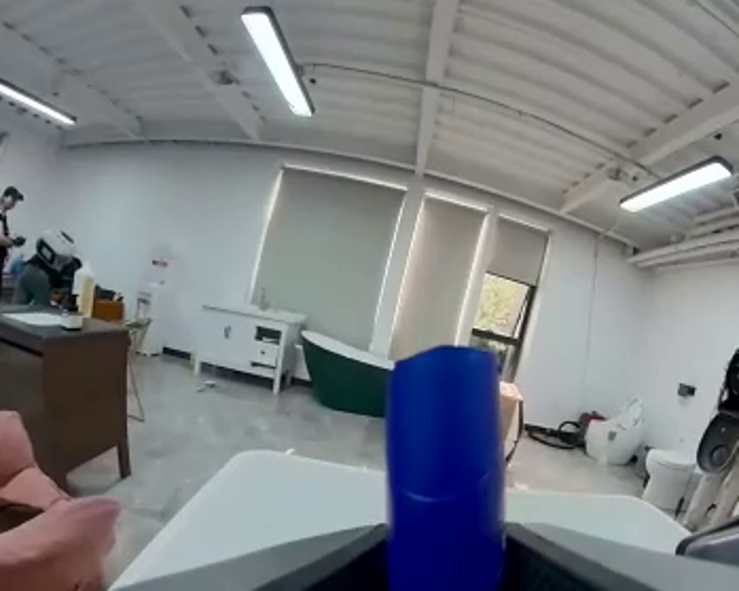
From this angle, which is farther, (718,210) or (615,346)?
(615,346)

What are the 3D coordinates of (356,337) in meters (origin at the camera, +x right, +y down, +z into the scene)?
(-0.162, 0.505, 3.906)

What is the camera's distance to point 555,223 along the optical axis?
12.316 ft

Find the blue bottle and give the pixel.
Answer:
(447, 473)

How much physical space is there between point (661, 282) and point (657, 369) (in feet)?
4.066

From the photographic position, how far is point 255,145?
409.5 centimetres

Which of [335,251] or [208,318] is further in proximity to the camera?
[335,251]

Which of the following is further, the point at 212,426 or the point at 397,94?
the point at 397,94

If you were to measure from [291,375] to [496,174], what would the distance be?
3.360 metres

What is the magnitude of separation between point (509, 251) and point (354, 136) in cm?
231.5

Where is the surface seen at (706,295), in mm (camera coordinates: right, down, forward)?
(3700, -241, 2400)

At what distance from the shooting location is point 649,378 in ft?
9.704

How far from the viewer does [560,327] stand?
142.72 inches

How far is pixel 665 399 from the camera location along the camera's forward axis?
2.561 m

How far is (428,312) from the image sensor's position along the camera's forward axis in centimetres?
389.7

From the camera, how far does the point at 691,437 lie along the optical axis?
201.2cm

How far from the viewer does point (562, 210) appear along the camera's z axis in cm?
340.9

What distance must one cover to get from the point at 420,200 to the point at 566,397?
318.0 cm
